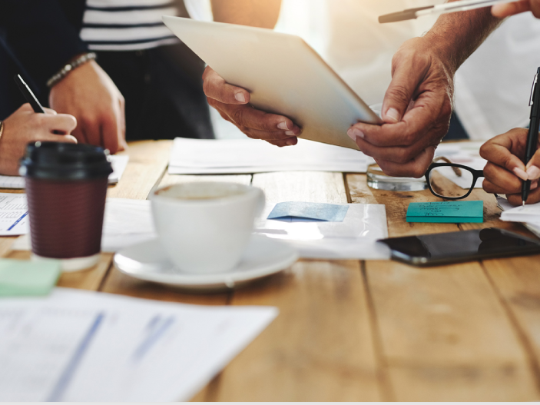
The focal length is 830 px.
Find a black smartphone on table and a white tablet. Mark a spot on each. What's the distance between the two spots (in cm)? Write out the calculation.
Black smartphone on table: at (460, 246), depth ≈ 70.9 cm
White tablet: at (279, 76), depth ≈ 85.0 cm
Difference across the image ≈ 21.5 cm
Depth difference = 85.0 - 70.9 = 14.1 cm
Distance = √(difference across the image² + depth difference²) = √(21.5² + 14.1²) = 25.7 cm
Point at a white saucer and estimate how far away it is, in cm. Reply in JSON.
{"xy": [170, 276], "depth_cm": 61.0}
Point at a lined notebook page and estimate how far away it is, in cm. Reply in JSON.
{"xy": [12, 181], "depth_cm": 96.3}
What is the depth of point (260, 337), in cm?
56.3
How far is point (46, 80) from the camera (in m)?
1.20
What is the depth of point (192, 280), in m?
0.60
